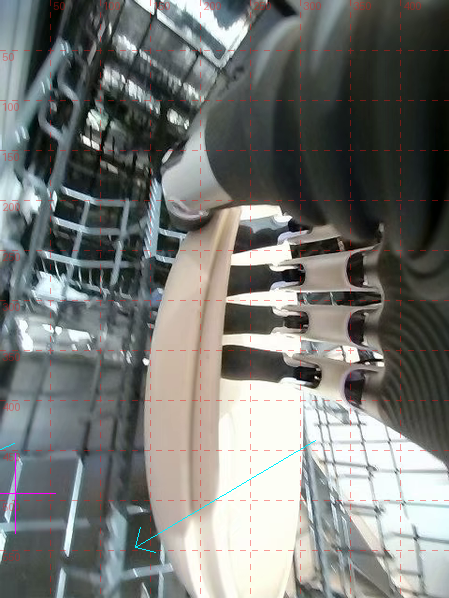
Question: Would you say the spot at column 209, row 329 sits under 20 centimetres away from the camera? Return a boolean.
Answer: True

